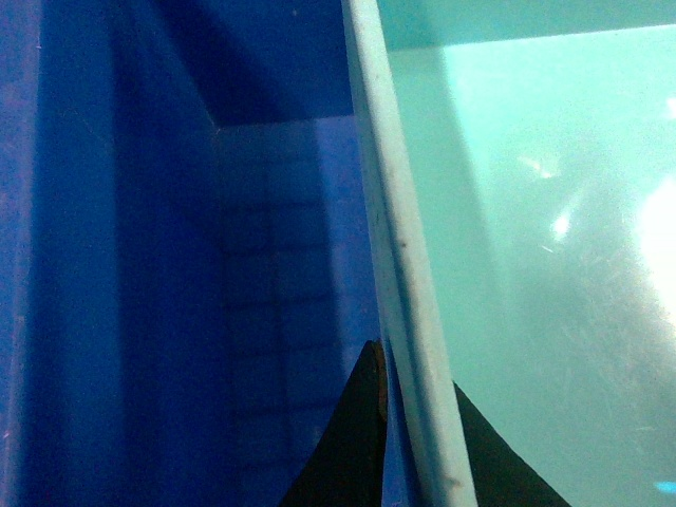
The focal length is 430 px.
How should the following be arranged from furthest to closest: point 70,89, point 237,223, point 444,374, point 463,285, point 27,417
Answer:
point 237,223 → point 463,285 → point 70,89 → point 27,417 → point 444,374

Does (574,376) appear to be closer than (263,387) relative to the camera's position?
Yes

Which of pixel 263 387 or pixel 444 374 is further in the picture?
pixel 263 387

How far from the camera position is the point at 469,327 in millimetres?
150

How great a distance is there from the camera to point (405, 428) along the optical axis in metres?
0.080

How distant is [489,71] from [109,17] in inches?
5.31

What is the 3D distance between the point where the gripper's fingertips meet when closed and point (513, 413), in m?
0.066

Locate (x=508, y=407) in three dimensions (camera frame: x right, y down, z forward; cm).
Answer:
(5.2, 4.7, 14.2)

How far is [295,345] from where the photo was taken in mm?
238

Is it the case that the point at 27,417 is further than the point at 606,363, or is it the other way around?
the point at 606,363

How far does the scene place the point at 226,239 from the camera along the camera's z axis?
0.827 feet

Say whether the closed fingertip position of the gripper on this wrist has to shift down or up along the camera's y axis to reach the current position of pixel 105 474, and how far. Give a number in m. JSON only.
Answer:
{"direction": "down", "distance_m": 0.033}

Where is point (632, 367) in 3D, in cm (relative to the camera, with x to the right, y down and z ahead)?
(9.6, 3.5, 14.7)

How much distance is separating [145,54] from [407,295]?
0.160 metres

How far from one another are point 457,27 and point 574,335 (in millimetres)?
117

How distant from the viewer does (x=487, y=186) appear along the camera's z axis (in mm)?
156

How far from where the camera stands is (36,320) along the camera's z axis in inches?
4.00

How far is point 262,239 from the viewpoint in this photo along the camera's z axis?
0.255 meters

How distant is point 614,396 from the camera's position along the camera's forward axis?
14.4 centimetres

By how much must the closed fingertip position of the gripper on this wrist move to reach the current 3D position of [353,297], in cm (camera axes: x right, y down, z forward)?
(-0.7, -0.4, 14.4)

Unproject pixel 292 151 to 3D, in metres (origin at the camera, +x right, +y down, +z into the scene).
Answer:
(-0.036, -0.070, 0.267)

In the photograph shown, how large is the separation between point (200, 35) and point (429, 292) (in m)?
0.176

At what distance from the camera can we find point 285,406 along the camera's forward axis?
0.228 metres

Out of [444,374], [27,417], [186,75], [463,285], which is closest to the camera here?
[444,374]

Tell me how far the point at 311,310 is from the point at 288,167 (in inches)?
3.53

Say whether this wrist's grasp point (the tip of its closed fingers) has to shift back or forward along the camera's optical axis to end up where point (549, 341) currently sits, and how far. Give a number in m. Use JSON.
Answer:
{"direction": "forward", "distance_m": 0.046}
